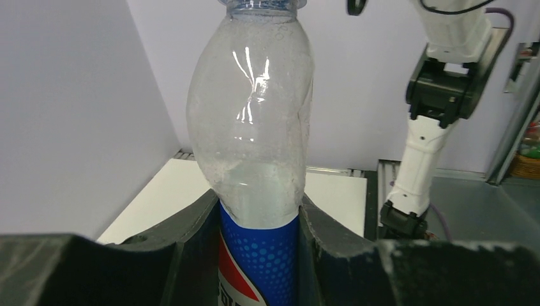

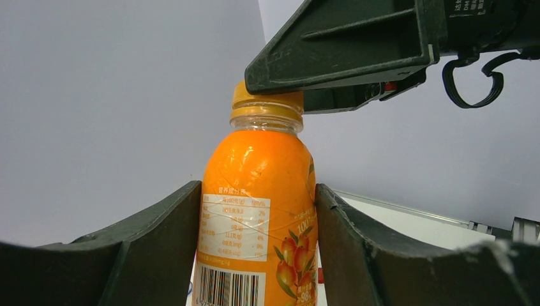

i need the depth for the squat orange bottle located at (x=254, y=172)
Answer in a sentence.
It's about 0.117 m away.
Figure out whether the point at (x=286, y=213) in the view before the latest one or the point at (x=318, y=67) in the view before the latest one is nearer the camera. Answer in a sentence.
The point at (x=286, y=213) in the view before the latest one is closest.
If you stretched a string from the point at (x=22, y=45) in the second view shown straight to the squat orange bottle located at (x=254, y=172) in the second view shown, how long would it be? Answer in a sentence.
The distance is about 0.606 m.
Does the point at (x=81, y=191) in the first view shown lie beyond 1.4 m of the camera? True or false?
false
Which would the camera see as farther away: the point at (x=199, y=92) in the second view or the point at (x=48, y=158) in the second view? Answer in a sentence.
It would be the point at (x=199, y=92) in the second view.
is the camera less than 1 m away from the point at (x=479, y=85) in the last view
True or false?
true
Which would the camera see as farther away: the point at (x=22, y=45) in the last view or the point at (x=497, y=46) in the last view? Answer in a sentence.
The more distant is the point at (x=22, y=45) in the last view.
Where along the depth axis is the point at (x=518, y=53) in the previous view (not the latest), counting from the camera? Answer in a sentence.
That's 0.601 m.
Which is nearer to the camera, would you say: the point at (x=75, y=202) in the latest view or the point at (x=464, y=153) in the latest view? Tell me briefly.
The point at (x=75, y=202) in the latest view.
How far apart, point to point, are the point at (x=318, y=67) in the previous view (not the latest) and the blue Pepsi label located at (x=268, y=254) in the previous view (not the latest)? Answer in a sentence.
I'd say 0.718 m.
